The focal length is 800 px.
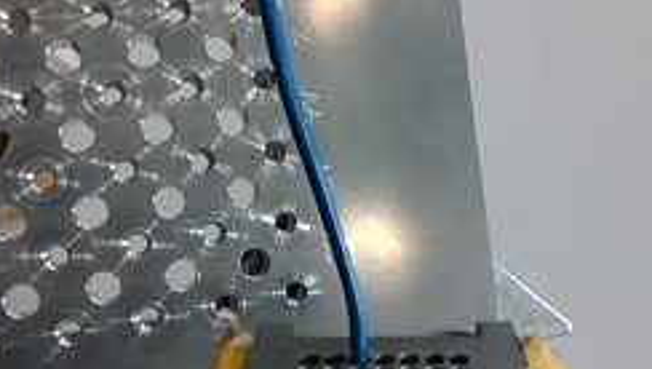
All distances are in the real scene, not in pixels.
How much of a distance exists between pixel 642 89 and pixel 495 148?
0.194 feet

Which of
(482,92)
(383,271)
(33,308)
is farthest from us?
(482,92)

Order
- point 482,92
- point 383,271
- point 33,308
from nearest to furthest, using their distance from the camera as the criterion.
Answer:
1. point 33,308
2. point 383,271
3. point 482,92

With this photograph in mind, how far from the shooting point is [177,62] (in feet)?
0.725

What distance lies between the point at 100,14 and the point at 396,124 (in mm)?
85

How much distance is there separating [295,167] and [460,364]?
121 mm

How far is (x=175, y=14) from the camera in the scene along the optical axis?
222mm

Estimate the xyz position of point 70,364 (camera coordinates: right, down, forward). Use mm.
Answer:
(-66, 47, 211)

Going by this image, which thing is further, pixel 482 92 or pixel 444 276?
pixel 482 92

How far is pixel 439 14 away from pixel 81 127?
106 mm

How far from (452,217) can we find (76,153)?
10.7 cm

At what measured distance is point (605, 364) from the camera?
277 millimetres

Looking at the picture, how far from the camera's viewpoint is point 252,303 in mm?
223

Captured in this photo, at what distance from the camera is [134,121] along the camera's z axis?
21.8 cm

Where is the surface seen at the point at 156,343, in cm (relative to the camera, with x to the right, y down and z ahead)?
(-4.5, 4.3, 21.6)

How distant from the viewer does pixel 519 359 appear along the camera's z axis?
115mm

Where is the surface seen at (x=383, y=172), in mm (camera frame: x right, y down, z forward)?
(17, -4, 235)

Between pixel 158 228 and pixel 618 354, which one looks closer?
pixel 158 228

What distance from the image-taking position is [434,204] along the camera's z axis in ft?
0.781

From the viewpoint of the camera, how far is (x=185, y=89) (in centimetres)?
22.3

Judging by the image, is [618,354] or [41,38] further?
[618,354]

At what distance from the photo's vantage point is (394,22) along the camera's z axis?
23.7cm

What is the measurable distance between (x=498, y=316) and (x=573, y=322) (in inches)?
1.81
